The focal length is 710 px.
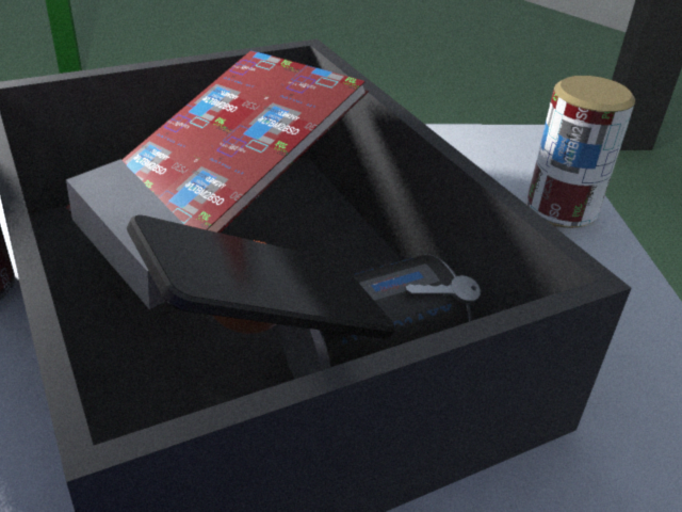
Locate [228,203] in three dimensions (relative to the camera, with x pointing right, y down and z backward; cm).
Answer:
(-7.3, -3.4, -46.1)

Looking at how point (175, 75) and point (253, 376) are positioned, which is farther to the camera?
point (175, 75)

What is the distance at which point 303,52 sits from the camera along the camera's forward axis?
2.161 ft

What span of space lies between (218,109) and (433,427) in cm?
29.7

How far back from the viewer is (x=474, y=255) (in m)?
0.499

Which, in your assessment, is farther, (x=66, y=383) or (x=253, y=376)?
(x=253, y=376)

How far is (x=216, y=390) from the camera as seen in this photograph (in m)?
0.471

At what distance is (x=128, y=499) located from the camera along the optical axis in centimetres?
29.9

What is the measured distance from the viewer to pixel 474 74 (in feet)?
8.504

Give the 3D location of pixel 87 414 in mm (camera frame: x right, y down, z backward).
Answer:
(-161, 101, -450)

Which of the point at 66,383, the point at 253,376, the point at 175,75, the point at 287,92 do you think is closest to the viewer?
the point at 66,383

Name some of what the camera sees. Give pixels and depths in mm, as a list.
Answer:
- book (240, 137): 508 mm
- key (454, 289): 455 mm
- phone (254, 281): 359 mm
- can (579, 149): 604 mm

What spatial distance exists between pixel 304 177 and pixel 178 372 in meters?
0.275

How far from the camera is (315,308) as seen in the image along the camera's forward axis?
1.211 ft

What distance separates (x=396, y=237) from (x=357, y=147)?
8.9cm

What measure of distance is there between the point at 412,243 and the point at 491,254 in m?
0.103

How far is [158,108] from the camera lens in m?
0.623

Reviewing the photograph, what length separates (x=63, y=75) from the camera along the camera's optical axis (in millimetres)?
579
